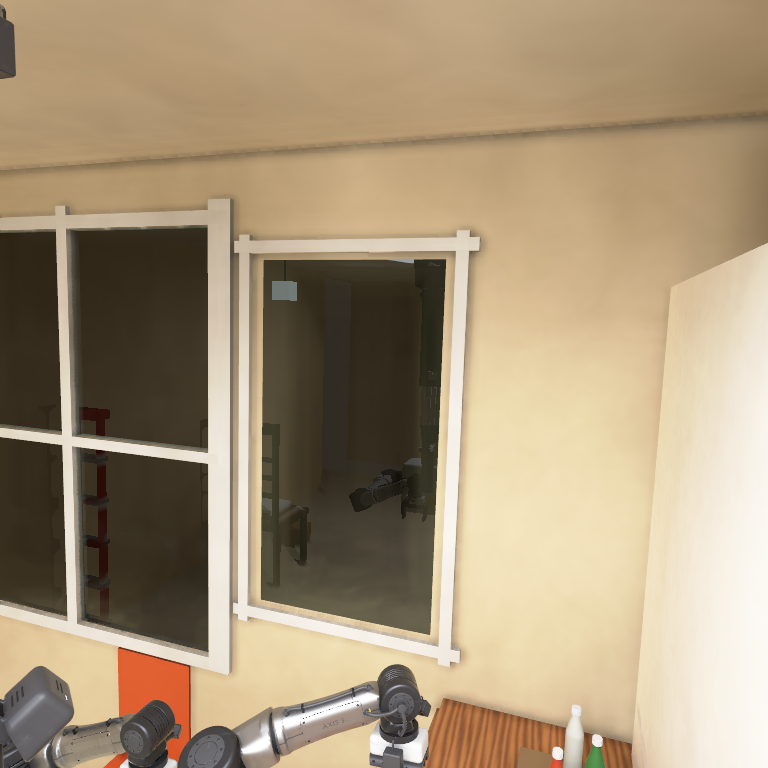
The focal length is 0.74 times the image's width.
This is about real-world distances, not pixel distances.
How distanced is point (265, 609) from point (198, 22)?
176.4 centimetres

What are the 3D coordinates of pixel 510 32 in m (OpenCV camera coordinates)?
(0.236, -0.655, 1.078)

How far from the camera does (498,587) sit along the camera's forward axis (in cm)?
178.3

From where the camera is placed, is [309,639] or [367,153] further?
[309,639]

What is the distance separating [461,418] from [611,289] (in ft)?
1.835

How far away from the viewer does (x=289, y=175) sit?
1.882m

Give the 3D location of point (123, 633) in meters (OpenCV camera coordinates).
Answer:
(-1.032, 0.988, 2.292)

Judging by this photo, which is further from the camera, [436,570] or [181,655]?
[181,655]

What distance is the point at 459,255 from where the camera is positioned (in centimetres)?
170.7

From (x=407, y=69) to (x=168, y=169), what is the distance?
3.687 ft

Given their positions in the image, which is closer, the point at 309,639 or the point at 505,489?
the point at 505,489

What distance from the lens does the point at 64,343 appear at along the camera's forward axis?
223.3 centimetres

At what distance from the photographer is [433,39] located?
1.114 m

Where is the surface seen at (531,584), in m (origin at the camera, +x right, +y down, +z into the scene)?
(0.446, 0.606, 1.749)

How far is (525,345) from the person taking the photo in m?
1.689

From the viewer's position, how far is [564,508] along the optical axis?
1.696 m

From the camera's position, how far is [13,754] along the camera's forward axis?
1128 millimetres

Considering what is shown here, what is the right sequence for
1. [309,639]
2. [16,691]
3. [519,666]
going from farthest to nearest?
[309,639] → [519,666] → [16,691]

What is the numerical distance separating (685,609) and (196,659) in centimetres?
178.9

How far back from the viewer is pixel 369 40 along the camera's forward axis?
1126mm

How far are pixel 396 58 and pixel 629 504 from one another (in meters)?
1.292

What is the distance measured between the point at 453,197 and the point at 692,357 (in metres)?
0.861

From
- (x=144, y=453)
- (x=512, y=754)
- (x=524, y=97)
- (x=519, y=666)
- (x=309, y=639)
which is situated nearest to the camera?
(x=524, y=97)
